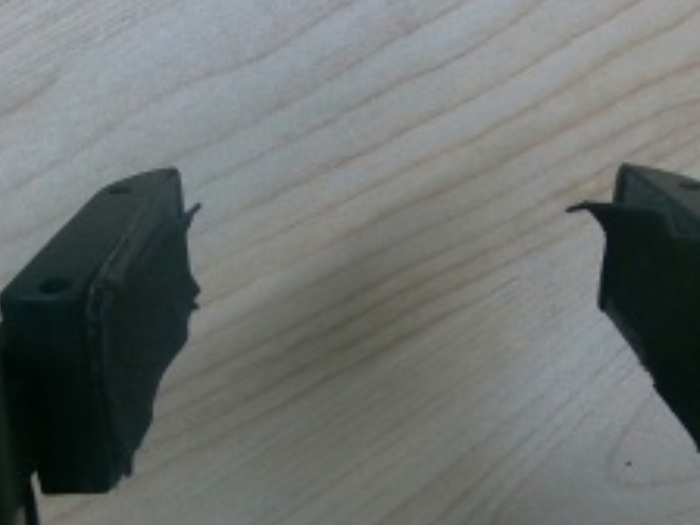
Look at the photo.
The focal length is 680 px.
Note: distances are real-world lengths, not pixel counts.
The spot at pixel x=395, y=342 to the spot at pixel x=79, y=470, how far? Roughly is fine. Roughly 3 inches
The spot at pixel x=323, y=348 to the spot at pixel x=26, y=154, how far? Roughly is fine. Roughly 3 inches
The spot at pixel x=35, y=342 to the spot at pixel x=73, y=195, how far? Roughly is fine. Roughly 3 inches
